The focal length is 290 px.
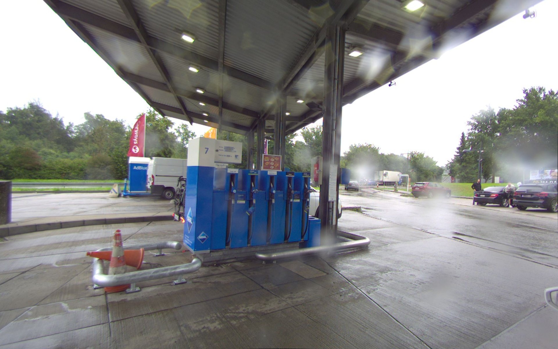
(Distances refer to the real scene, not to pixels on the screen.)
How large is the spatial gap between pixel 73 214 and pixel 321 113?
7954 mm

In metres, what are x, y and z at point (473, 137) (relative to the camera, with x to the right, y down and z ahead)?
(31.79, -6.18, 47.33)

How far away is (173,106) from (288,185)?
17368 mm

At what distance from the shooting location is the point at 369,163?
75212 millimetres

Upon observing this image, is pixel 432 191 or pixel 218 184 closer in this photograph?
pixel 218 184

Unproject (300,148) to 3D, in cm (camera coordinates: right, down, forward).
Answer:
(442, -607, 6345)

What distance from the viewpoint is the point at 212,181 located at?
473cm

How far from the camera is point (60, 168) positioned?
36610 mm

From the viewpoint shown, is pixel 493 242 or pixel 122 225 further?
pixel 122 225

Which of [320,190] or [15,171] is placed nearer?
[320,190]

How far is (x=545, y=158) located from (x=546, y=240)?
56.6 m

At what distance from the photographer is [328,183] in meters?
6.39

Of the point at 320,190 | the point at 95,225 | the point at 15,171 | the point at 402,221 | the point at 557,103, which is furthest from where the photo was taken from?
the point at 557,103

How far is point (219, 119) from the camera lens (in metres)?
22.2

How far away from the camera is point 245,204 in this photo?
5.05m

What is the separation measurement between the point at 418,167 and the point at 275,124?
7585 centimetres

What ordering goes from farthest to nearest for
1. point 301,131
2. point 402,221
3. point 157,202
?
point 301,131 → point 157,202 → point 402,221

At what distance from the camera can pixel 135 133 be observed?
25.9 metres

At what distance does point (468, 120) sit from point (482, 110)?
12.9 feet

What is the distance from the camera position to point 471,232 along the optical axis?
802 cm

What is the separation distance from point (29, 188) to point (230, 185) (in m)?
22.5

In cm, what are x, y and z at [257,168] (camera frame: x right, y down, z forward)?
(-45, -15, 549)

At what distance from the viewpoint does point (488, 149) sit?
48916 mm
